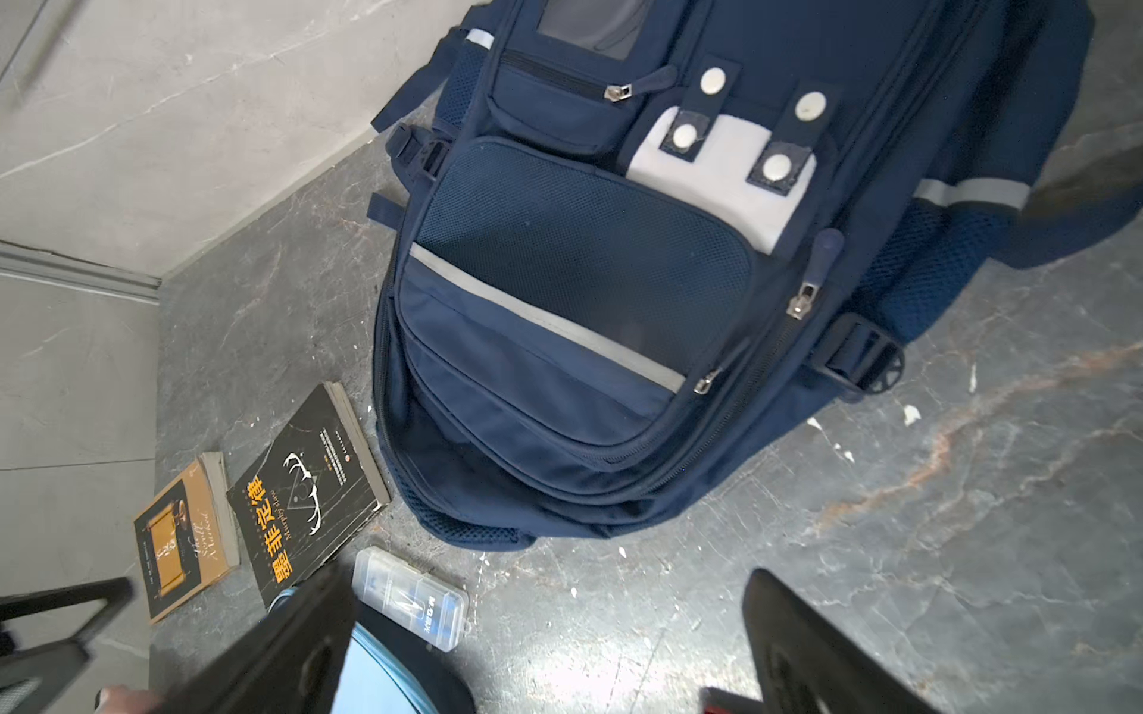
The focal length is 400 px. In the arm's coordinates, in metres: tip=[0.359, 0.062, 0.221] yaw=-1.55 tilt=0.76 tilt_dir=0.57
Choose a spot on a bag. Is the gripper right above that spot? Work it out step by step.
Bag: pixel (716, 191)
Going straight down, the gripper lands at: (660, 494)
Offset right in the image: about 0.038 m
Offset up in the image: about 0.157 m
Image right, in the arm's axes = (cos(yaw), sin(yaw)) = (cos(-1.55), sin(-1.55)) = (0.021, -1.000)
Image up, in the arm's axes = (-sin(yaw), cos(yaw)) = (1.000, 0.021)
Move = offset right * image right + offset up * image up = 0.038 * (0.021, -1.000) + 0.157 * (1.000, 0.021) = (0.158, -0.035) m
Goal = tip + move = (0.359, 0.062) + (0.158, -0.035) = (0.517, 0.027) m
Distance to move = sqrt(0.158^2 + (-0.035)^2) = 0.162 m
Lined up (within 0.02 m)? 0.162 >= 0.02, so no
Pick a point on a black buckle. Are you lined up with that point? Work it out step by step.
Black buckle: pixel (859, 355)
Going straight down, the gripper lands at: (660, 494)
Offset right in the image: about 0.099 m
Offset up in the image: about 0.067 m
Image right, in the arm's axes = (cos(yaw), sin(yaw)) = (cos(-1.55), sin(-1.55)) = (0.021, -1.000)
Image up, in the arm's axes = (-sin(yaw), cos(yaw)) = (1.000, 0.021)
Move = offset right * image right + offset up * image up = 0.099 * (0.021, -1.000) + 0.067 * (1.000, 0.021) = (0.069, -0.098) m
Goal = tip + move = (0.359, 0.062) + (0.069, -0.098) = (0.428, -0.036) m
Distance to move = sqrt(0.069^2 + (-0.098)^2) = 0.120 m
Lined up (within 0.02 m)? 0.120 >= 0.02, so no
